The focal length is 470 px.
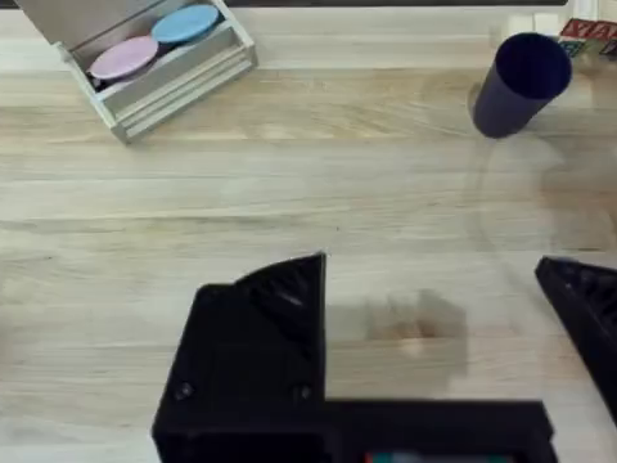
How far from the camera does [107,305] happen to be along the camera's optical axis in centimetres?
50.5

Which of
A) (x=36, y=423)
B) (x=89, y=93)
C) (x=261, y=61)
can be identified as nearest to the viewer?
(x=36, y=423)

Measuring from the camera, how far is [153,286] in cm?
50.9

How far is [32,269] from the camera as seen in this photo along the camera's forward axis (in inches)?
20.37

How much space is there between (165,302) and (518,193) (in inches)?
16.14

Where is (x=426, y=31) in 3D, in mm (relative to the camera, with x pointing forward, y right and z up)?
(583, 147, 250)

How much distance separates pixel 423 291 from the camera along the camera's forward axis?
49.9cm

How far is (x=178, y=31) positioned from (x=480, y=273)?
0.428m

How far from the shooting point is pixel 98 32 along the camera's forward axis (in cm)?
54.1

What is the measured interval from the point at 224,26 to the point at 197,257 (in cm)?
26.6

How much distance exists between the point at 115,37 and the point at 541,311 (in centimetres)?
57.0

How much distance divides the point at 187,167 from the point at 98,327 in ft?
0.644

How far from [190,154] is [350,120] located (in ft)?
0.624

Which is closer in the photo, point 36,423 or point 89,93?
point 36,423

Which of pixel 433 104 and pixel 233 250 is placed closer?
pixel 233 250

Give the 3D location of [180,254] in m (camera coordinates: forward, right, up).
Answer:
(0.517, -0.139, -0.025)

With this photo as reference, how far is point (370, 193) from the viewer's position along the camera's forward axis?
529 mm

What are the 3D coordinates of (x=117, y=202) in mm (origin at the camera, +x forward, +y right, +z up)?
(535, -213, 32)

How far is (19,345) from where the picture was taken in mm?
497

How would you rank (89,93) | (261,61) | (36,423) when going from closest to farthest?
(36,423) → (89,93) → (261,61)

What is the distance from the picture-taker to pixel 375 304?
19.57 inches

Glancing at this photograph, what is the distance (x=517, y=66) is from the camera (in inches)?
19.72

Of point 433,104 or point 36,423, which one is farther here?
point 433,104
